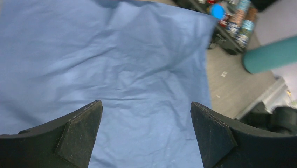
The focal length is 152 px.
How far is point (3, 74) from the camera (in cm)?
29.2
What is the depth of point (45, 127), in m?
0.08
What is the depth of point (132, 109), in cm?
38.4
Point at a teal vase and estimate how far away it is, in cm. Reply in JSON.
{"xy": [269, 54], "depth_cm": 50.2}
